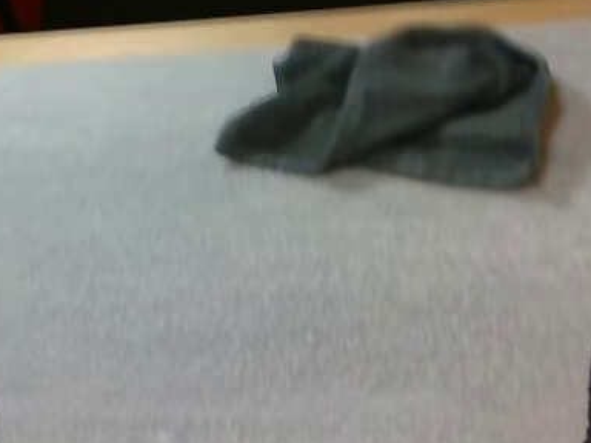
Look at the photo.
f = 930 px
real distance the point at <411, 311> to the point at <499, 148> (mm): 153
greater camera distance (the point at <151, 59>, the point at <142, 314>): point at <151, 59>
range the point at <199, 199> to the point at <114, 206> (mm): 65
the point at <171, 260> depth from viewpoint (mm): 631
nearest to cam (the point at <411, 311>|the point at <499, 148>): point at <411, 311>
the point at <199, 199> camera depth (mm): 678
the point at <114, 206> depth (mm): 688
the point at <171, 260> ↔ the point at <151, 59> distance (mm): 284
